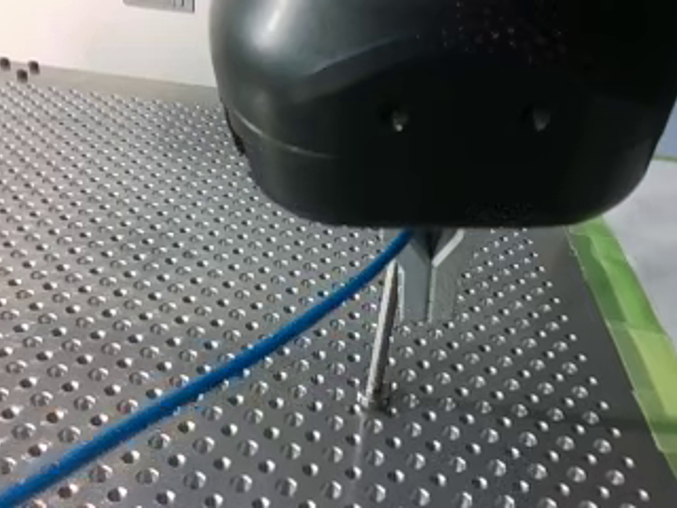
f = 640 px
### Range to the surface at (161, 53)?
approximately 1151 mm

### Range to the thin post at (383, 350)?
approximately 318 mm

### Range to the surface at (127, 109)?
approximately 642 mm

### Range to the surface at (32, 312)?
approximately 370 mm

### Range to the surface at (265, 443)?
approximately 305 mm

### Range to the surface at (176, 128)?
approximately 615 mm

